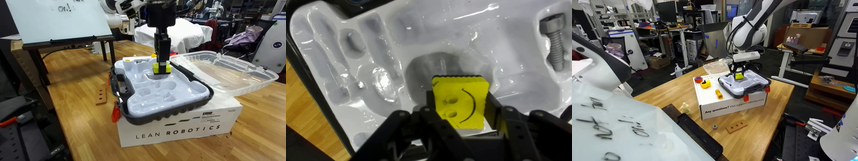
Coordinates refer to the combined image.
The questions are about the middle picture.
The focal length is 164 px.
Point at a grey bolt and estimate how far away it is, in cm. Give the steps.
Location: (555, 41)
Edges: (552, 15), (552, 67)
Apparent span = 67 − 15 = 52 px
True span ≈ 4.8 cm
Depth = focal length × true span ÷ apparent span = 164 × 4.8 ÷ 52 = 15.1 cm
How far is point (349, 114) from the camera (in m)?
0.181
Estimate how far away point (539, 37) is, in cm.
14.7
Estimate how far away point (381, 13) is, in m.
0.144
